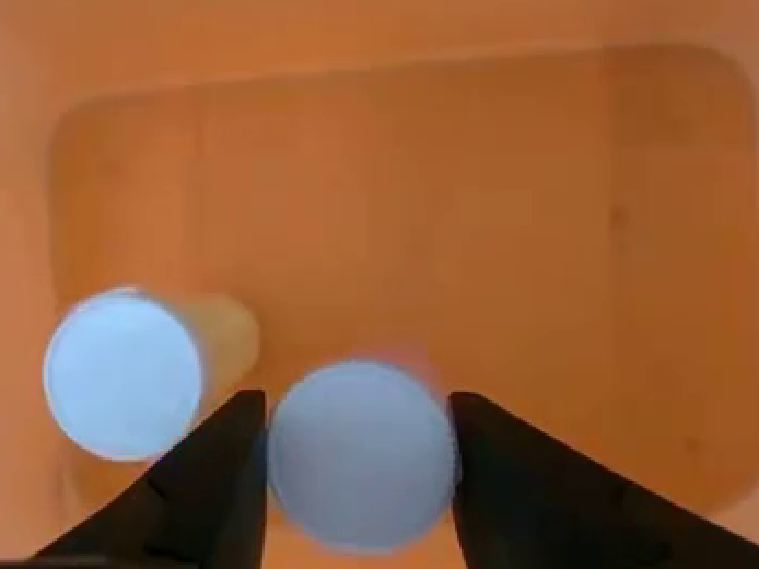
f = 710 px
The width across the white-capped medicine bottle works out to 0.025m.
